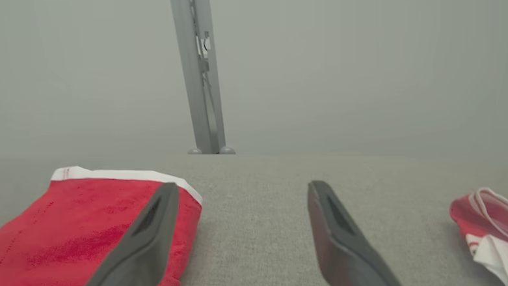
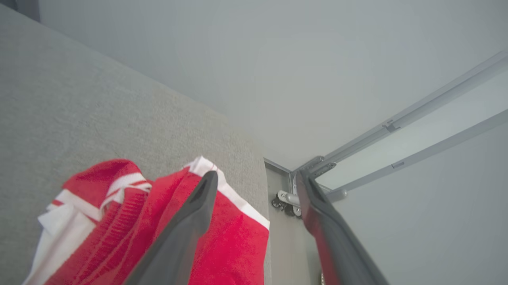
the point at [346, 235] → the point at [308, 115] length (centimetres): 56.5
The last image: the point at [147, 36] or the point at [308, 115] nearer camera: point at [147, 36]
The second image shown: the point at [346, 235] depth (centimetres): 6.8
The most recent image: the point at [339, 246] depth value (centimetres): 6.5
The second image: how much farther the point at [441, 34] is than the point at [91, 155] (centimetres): 21.0
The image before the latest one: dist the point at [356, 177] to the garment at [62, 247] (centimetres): 29.7
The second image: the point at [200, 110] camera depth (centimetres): 32.2
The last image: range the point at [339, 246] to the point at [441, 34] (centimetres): 58.0
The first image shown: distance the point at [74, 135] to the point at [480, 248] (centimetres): 84.6
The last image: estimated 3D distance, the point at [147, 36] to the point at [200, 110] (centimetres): 29.8
